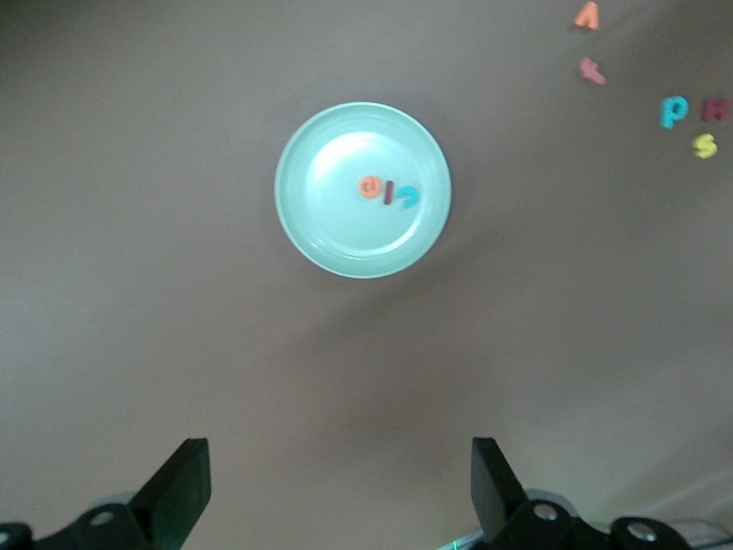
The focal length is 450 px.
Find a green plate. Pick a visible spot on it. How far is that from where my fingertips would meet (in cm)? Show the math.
Where the fingertips would meet: at (342, 447), depth: about 16.4 cm
Green plate: at (362, 180), depth: about 51.5 cm
Ahead = object depth - fingertip depth = 51.5 - 16.4 = 35.1 cm
Right of the fingertips: about 0.2 cm
Down from the fingertips: about -17.8 cm
Straight-line distance = sqrt(ahead^2 + right^2 + down^2) = sqrt(35.1^2 + 0.2^2 + (-17.8)^2) = 39.4 cm
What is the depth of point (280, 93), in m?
0.497
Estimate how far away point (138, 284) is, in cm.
55.7
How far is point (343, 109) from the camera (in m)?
0.480
